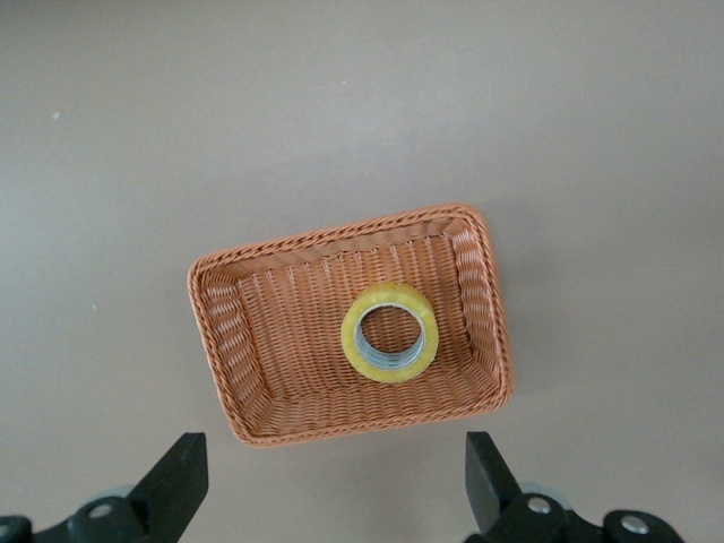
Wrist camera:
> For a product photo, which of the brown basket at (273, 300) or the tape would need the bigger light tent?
the brown basket
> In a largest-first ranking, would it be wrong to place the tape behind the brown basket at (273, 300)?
no
